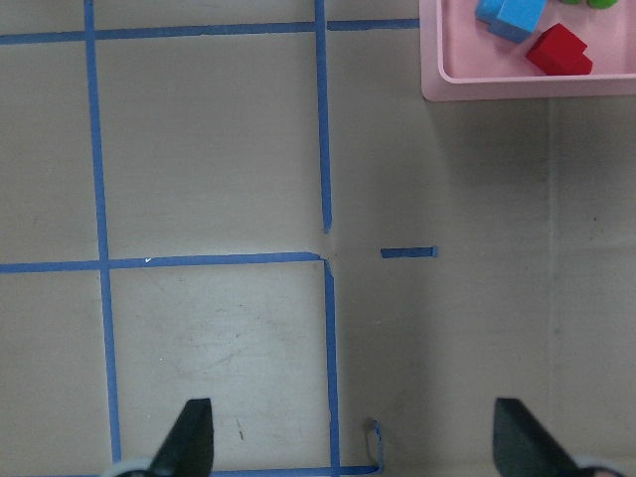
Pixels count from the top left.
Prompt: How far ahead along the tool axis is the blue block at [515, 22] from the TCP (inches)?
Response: about 12.4 inches

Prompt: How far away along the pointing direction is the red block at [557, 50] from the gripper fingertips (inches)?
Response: about 12.4 inches

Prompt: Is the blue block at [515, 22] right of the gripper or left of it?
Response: right

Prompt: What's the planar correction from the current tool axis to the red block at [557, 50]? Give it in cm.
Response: 21.7 centimeters right, 20.9 centimeters up

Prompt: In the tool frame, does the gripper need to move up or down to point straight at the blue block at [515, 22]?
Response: up

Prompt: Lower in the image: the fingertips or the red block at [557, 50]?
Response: the fingertips

